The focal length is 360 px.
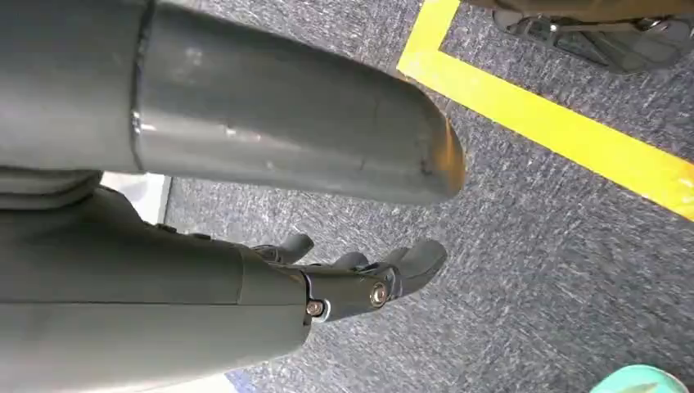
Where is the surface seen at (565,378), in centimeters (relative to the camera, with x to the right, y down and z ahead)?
(36.0, 29.6, 57.8)

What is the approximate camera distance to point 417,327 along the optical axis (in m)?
0.728

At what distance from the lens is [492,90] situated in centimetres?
55.8

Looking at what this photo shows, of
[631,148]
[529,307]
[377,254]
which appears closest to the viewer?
[631,148]

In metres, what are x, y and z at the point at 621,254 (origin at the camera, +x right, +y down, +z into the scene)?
(0.392, 0.078, 0.501)

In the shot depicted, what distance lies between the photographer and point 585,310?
0.542 metres

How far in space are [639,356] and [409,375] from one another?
415 mm

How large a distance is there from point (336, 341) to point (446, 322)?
0.311 m

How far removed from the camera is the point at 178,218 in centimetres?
119.7

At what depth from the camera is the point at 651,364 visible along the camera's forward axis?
19.94 inches

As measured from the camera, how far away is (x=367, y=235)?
0.756m

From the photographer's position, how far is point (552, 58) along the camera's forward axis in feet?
1.649

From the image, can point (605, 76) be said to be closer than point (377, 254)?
Yes

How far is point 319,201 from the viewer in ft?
2.677

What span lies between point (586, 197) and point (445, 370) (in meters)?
0.427

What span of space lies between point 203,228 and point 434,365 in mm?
789

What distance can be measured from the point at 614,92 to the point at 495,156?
6.85 inches

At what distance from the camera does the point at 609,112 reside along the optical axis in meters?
0.478

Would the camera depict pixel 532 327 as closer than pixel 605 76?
No

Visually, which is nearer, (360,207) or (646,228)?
(646,228)

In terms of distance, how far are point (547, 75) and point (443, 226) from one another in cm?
29.4

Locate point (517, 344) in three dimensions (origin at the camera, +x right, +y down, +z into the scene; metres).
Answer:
(0.297, 0.254, 0.615)

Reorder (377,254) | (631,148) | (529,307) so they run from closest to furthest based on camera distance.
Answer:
(631,148)
(529,307)
(377,254)
